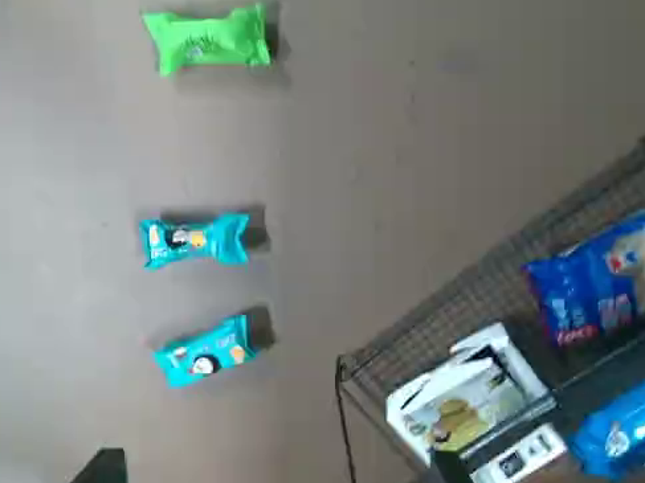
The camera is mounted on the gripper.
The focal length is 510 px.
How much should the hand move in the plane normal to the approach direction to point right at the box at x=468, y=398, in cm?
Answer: Right 17.3 cm; down 11.9 cm.
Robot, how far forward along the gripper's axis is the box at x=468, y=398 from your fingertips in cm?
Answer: About 37.1 cm.
